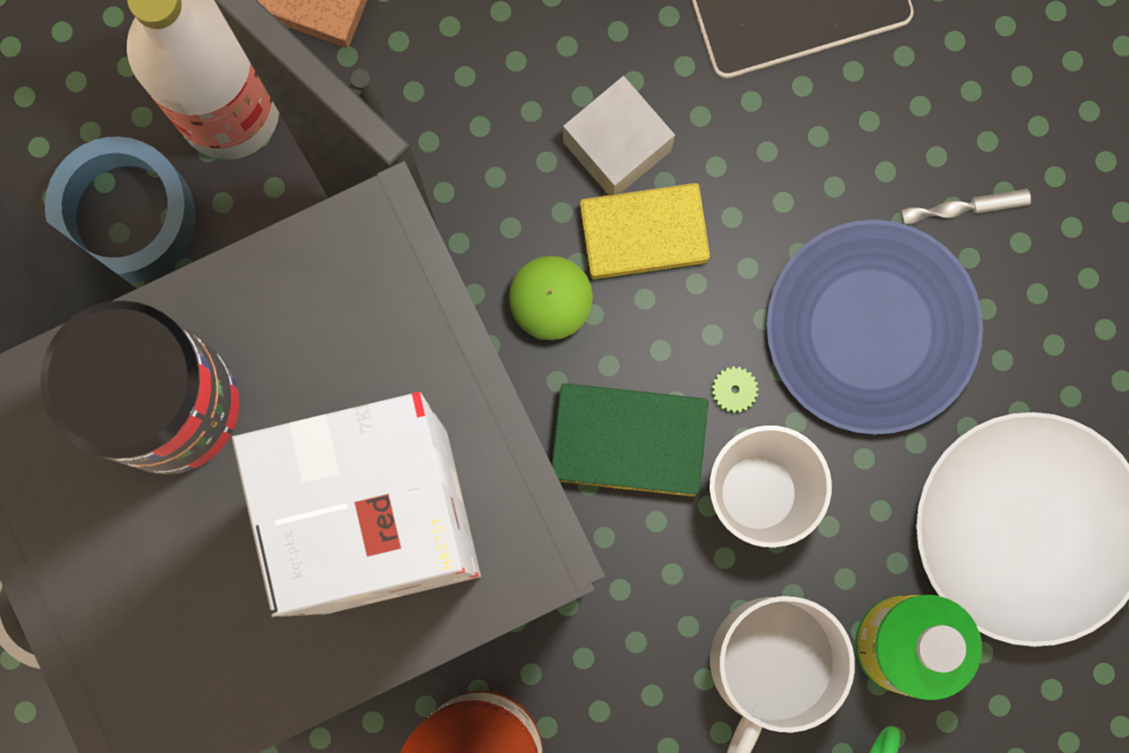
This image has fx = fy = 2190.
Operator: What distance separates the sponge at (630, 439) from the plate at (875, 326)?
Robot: Best guess: 0.20 metres.
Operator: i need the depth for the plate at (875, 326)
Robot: I'd say 1.60 metres.
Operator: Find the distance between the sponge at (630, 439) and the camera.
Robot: Estimated at 1.56 metres.
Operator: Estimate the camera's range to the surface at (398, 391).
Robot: About 1.03 metres from the camera.
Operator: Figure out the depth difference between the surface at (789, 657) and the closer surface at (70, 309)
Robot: Close to 0.24 metres.
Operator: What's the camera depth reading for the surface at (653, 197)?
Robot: I'd estimate 1.58 metres.
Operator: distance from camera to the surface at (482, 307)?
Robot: 1.60 metres or so.
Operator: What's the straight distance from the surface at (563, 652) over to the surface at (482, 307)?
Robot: Roughly 0.26 metres.
